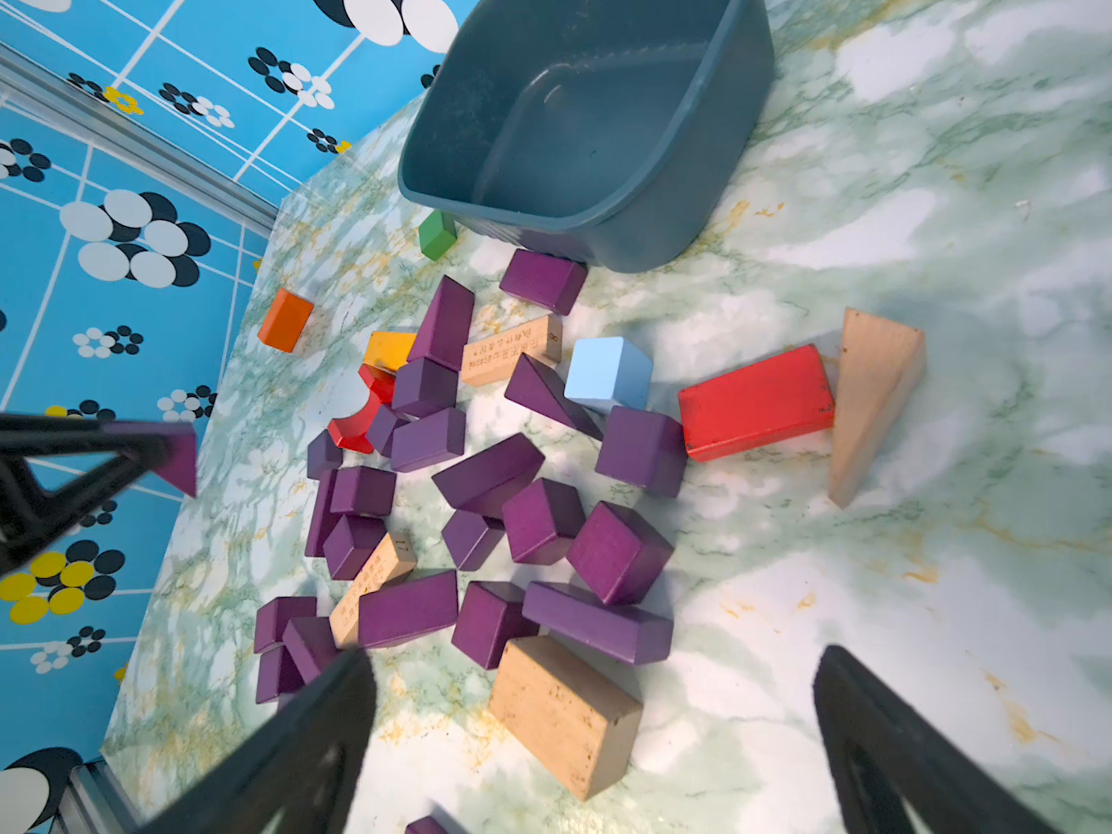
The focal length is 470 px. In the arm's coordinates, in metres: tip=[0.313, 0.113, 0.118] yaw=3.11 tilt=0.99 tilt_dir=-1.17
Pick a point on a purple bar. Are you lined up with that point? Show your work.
Purple bar: pixel (599, 623)
Going straight down, the gripper lands at: (741, 649)
Gap right in the picture ~ -0.046 m
Gap up in the picture ~ 0.008 m
Picture right, in the arm's axes = (cos(yaw), sin(yaw)) = (cos(3.11), sin(3.11)) = (-1.000, 0.032)
Picture up, in the arm's axes = (-sin(yaw), cos(yaw)) = (-0.032, -1.000)
Move = gap right * picture right + gap up * picture up = -0.046 * (-1.000, 0.032) + 0.008 * (-0.032, -1.000) = (0.046, -0.009) m
New position = tip + move = (0.313, 0.113) + (0.046, -0.009) = (0.359, 0.104) m
Distance to move = sqrt(0.046**2 + (-0.009)**2) = 0.047 m
Lined up (within 0.02 m)? 0.047 >= 0.02, so no
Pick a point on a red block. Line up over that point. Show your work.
Red block: pixel (754, 403)
Going straight down, the gripper lands at: (741, 649)
Gap right in the picture ~ 0.021 m
Gap up in the picture ~ 0.087 m
Picture right, in the arm's axes = (cos(yaw), sin(yaw)) = (cos(3.11), sin(3.11)) = (-1.000, 0.032)
Picture up, in the arm's axes = (-sin(yaw), cos(yaw)) = (-0.032, -1.000)
Move = gap right * picture right + gap up * picture up = 0.021 * (-1.000, 0.032) + 0.087 * (-0.032, -1.000) = (-0.024, -0.086) m
New position = tip + move = (0.313, 0.113) + (-0.024, -0.086) = (0.289, 0.027) m
Distance to move = sqrt((-0.024)**2 + (-0.086)**2) = 0.089 m
Lined up before the move (within 0.02 m)? 0.089 >= 0.02, so no
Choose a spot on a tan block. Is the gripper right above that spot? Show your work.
Tan block: pixel (564, 715)
Going straight down, the gripper lands at: (741, 649)
Gap right in the picture ~ -0.063 m
Gap up in the picture ~ -0.024 m
Picture right, in the arm's axes = (cos(yaw), sin(yaw)) = (cos(3.11), sin(3.11)) = (-1.000, 0.032)
Picture up, in the arm's axes = (-sin(yaw), cos(yaw)) = (-0.032, -1.000)
Move = gap right * picture right + gap up * picture up = -0.063 * (-1.000, 0.032) + (-0.024) * (-0.032, -1.000) = (0.064, 0.022) m
New position = tip + move = (0.313, 0.113) + (0.064, 0.022) = (0.377, 0.135) m
Distance to move = sqrt(0.064**2 + 0.022**2) = 0.068 m
Lined up (within 0.02 m)? 0.068 >= 0.02, so no
